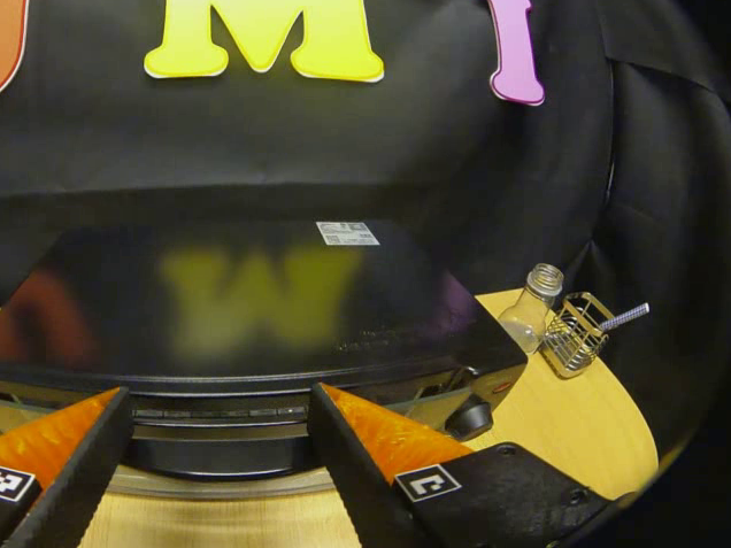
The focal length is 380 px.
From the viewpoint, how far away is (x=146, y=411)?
0.412 ft

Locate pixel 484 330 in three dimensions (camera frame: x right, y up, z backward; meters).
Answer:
(0.073, -0.038, -0.211)

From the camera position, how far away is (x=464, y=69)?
48.2 centimetres

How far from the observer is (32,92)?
0.835 feet

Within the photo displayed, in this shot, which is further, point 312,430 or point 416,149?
point 416,149

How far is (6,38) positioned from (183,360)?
51.7 cm

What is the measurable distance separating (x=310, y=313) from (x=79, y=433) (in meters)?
0.133

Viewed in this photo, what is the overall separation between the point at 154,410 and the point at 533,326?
0.324 m

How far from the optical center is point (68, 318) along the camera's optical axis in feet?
0.468

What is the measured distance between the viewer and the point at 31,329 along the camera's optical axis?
0.417 ft

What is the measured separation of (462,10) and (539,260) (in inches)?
23.23

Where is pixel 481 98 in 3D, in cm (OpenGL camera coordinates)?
(21.5, 30.1, -51.8)

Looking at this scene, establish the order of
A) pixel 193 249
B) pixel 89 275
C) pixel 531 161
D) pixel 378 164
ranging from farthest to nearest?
pixel 531 161, pixel 378 164, pixel 193 249, pixel 89 275

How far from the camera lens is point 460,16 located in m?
0.439

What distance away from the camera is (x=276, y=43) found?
37.3 centimetres

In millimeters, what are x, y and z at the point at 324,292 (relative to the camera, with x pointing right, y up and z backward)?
(-24, -12, -215)

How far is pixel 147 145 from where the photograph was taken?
1.185ft

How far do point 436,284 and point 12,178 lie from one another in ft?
1.665

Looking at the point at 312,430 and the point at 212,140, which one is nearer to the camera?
the point at 312,430

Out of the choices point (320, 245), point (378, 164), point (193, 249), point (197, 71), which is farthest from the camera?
point (378, 164)

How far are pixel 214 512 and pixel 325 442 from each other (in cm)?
20.4

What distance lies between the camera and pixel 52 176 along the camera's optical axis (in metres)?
0.317

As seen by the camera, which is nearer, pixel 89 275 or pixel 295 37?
pixel 89 275
